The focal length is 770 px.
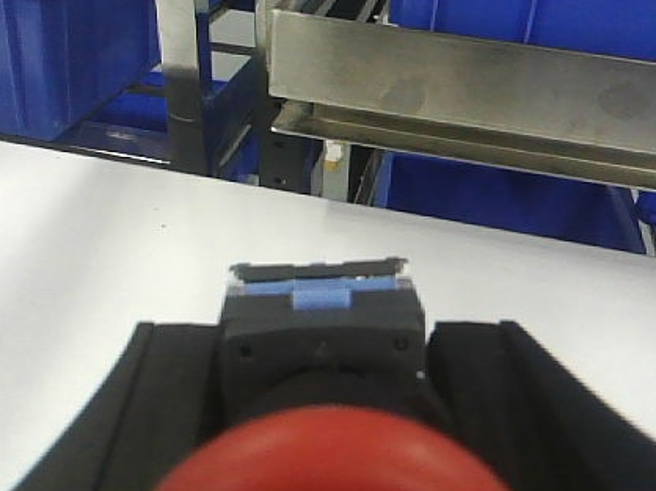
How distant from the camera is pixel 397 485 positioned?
75mm

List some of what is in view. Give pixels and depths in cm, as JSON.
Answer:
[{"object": "white table", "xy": [13, 275], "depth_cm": 59.0}, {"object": "blue clip", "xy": [319, 298], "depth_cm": 11.6}, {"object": "steel shelf rail", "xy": [531, 112], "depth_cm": 55.0}]

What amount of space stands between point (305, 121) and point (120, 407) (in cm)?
53.8

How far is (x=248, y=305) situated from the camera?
116 millimetres

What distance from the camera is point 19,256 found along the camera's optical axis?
60.6 centimetres

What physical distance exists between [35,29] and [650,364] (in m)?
0.60

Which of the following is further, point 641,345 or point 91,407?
point 641,345

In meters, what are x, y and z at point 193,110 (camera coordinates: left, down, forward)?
(0.132, -0.132, 0.750)

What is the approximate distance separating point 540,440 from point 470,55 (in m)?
0.47

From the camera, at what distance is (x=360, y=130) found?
0.61 m

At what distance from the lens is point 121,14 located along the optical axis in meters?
0.86

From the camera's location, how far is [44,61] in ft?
2.44

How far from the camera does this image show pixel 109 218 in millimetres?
642

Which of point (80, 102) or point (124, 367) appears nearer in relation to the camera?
point (124, 367)

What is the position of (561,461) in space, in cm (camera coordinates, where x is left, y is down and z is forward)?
(-2.6, 2.4, 9.2)

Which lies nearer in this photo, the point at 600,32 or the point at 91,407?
the point at 91,407

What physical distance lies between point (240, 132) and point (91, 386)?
17.60 inches

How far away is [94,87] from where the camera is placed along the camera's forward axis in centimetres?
84.5
